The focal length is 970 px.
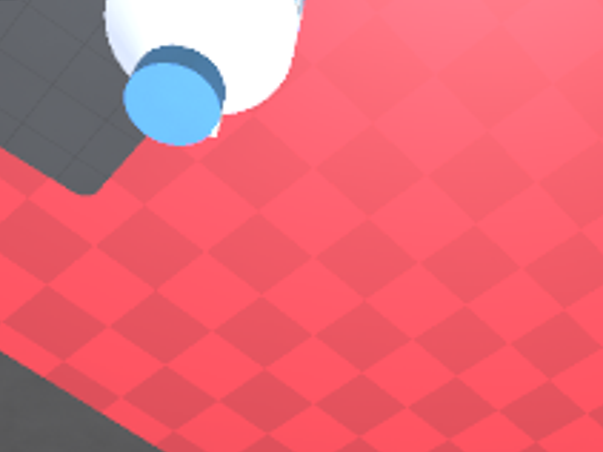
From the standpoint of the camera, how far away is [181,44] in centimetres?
33.9

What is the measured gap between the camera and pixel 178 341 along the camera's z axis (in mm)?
638

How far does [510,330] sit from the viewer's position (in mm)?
608

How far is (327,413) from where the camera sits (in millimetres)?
667

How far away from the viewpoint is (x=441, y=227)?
0.57 meters

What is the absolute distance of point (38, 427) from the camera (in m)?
1.98
